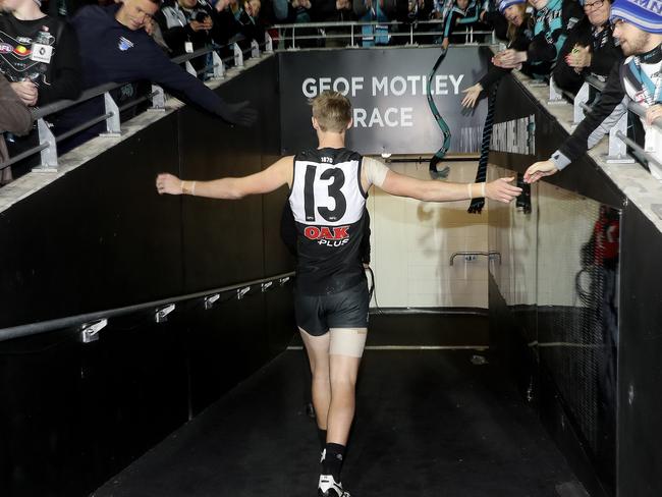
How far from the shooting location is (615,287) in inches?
128

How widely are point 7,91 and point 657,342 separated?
2.57 meters

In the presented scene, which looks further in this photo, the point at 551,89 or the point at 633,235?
the point at 551,89

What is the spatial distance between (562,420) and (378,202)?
8154 mm

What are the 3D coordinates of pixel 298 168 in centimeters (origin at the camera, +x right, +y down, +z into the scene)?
(-15, -37, 385)

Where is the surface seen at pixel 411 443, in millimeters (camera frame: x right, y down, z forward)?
(458, 1103, 4762)

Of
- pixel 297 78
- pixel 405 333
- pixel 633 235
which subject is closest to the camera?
pixel 633 235

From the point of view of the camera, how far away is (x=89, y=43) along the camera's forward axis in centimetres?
447

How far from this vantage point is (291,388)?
625 centimetres

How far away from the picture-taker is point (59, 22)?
4012mm

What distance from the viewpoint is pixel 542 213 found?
5.07 metres

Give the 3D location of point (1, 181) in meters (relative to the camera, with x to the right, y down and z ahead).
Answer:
(-1.38, -0.28, 3.54)

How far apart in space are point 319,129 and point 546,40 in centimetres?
223

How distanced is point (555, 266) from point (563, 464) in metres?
1.04

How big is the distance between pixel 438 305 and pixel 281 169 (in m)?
8.88

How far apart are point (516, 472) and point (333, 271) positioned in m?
1.43

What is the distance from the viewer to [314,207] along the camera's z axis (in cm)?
382

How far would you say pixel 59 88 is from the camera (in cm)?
388

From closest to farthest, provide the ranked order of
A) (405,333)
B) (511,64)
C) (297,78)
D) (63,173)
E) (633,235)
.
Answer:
(633,235)
(63,173)
(511,64)
(297,78)
(405,333)

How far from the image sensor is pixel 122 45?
452cm

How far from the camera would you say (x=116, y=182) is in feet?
13.9

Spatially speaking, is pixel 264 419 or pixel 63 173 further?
pixel 264 419

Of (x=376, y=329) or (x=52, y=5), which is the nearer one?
(x=52, y=5)
